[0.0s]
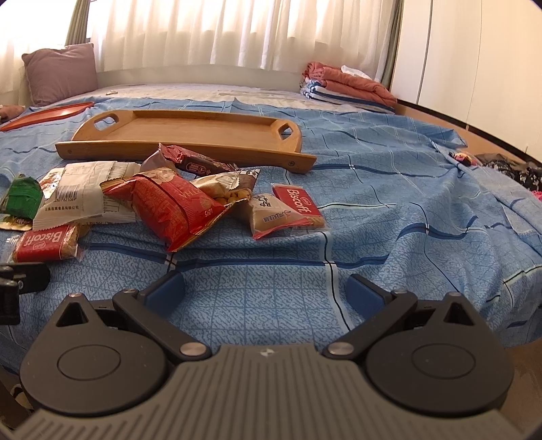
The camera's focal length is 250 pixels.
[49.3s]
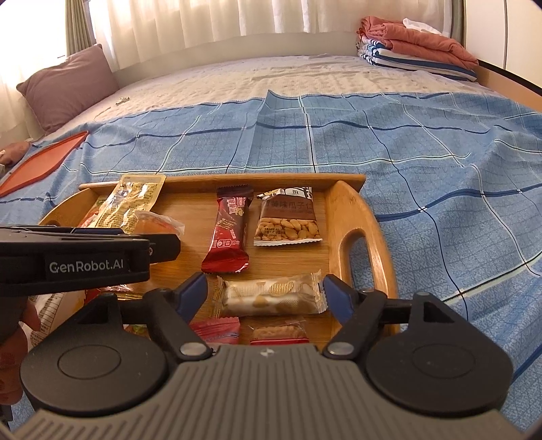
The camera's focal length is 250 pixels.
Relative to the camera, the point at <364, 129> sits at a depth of 37.2 cm.
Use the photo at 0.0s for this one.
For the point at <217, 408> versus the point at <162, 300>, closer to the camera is the point at <217, 408>.
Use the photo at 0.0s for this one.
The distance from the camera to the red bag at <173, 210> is 15.5 cm.
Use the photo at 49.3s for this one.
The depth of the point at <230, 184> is 26.2 cm.
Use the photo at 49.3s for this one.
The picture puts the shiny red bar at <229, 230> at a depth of 20.4 cm.
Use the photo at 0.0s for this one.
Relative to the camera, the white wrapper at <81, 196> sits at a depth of 15.7 cm.
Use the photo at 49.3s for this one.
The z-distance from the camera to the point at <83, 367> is 3.9 cm.
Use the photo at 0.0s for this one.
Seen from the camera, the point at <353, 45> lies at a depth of 147.7 cm.
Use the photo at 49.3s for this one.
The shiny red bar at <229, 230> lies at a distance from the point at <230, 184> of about 7.4 cm.
